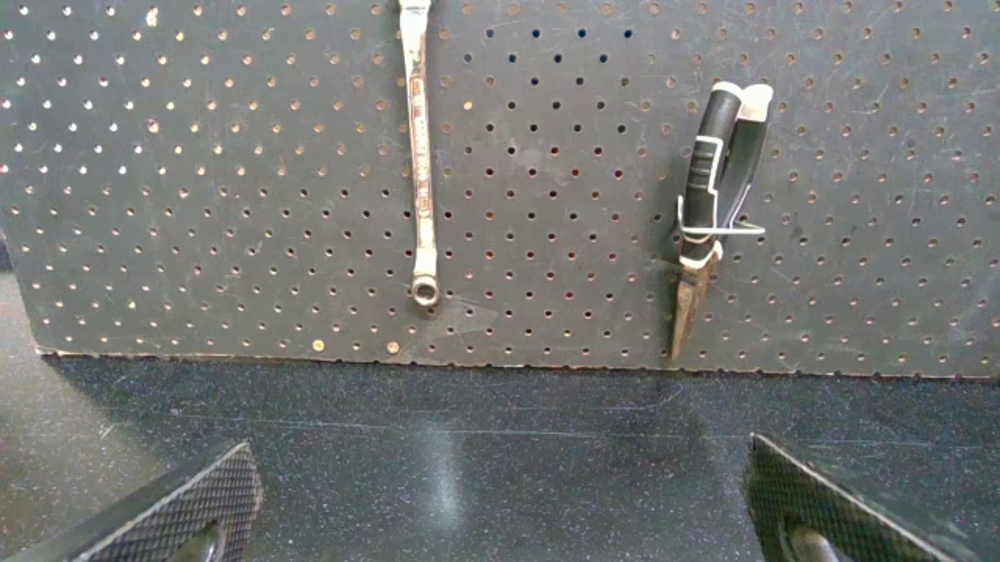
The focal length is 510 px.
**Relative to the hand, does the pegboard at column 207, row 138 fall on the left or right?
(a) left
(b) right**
a

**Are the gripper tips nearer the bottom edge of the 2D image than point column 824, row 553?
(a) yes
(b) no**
b

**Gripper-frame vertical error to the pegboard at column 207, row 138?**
up by 1.5 centimetres

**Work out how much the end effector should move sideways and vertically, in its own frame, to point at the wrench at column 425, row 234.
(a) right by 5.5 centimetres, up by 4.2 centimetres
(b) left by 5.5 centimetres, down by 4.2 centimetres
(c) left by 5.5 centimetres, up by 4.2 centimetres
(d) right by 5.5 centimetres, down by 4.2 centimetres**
b

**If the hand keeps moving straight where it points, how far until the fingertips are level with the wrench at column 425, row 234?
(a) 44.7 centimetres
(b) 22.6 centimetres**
b

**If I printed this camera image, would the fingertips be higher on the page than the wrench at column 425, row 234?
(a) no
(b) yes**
a

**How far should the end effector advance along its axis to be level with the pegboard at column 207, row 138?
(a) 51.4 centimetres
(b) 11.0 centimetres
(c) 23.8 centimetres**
c

